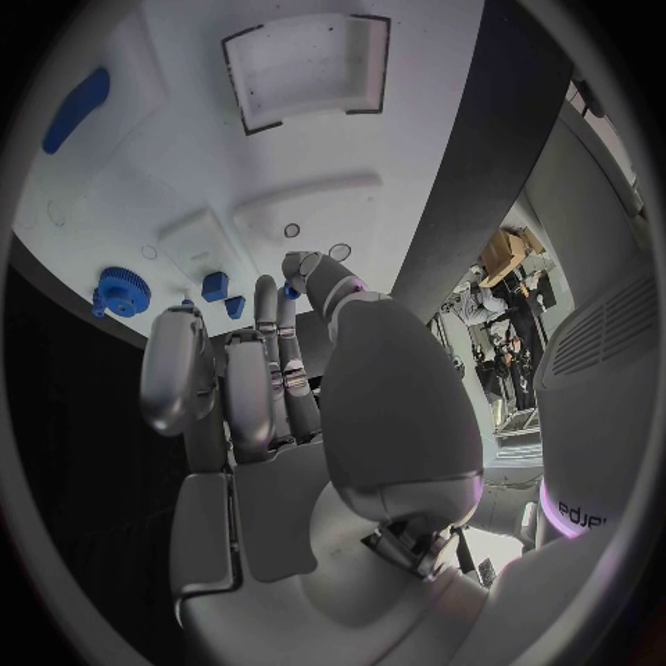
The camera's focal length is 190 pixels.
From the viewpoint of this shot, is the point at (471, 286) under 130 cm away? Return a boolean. false
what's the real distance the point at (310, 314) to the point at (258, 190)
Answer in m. 0.178 m
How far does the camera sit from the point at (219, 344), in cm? 28.3 cm
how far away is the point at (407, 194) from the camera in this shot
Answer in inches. 5.2 in
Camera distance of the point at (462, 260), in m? 0.232 m
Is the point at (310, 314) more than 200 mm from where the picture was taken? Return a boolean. true
